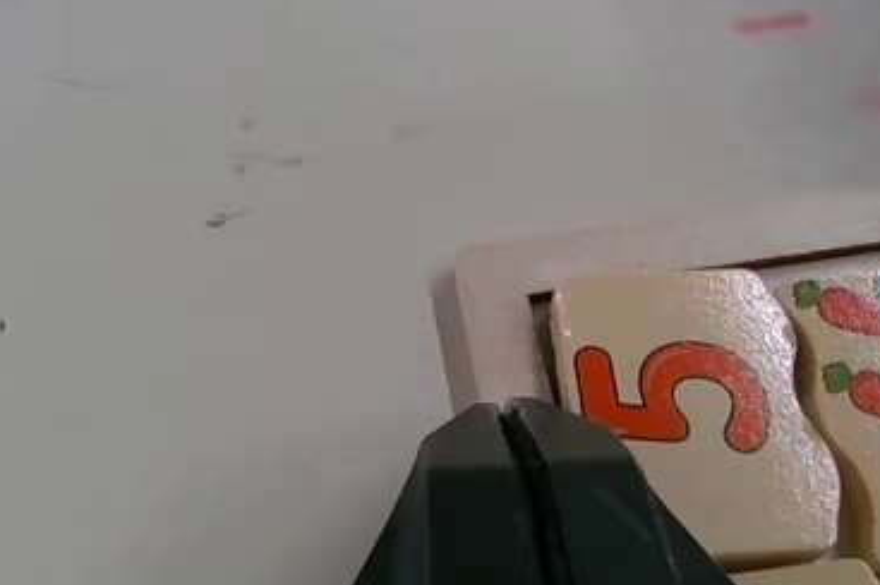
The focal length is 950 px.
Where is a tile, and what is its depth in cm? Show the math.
Position in the image: (682, 358)
Edge pixels: (648, 277), (741, 565)
Size in the image = √((741 − 648)² + (565 − 277)²) = 303 px
Physical size ≈ 3.7 cm
Distance = focal length × physical size ÷ size in the image = 950 × 3.7 ÷ 303 = 11.6 cm
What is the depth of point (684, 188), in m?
0.13
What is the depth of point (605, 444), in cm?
8.6
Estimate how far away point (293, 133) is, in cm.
13.2
